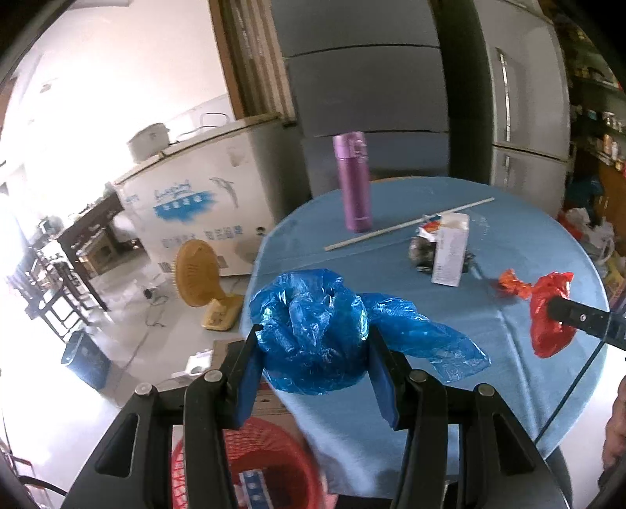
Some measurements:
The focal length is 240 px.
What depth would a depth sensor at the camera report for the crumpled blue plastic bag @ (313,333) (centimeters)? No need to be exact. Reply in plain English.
From the viewpoint of this photo, the crumpled blue plastic bag @ (313,333) is 10 cm away.
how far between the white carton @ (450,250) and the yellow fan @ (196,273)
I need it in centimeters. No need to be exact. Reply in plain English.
Going straight from the white carton @ (450,250) to the yellow fan @ (196,273) covers 106 cm.
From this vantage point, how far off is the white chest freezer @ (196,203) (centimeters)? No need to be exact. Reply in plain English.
Measured from the camera, the white chest freezer @ (196,203) is 115 cm away.
